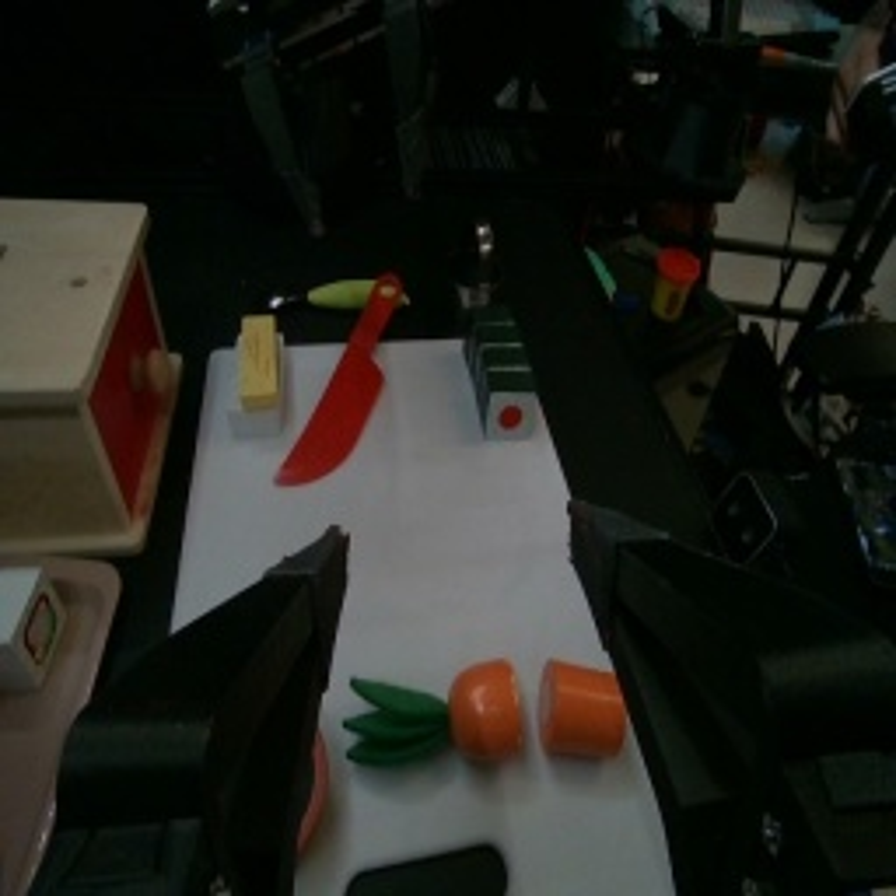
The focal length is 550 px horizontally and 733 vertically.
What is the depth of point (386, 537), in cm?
37.0
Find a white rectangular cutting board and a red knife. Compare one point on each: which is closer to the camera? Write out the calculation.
White rectangular cutting board: at (460, 554), depth ~ 36.8 cm
Red knife: at (348, 404), depth ~ 42.8 cm
Compare the depths: 36.8 < 42.8
Answer: white rectangular cutting board
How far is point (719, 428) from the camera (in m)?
1.469
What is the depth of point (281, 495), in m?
0.380
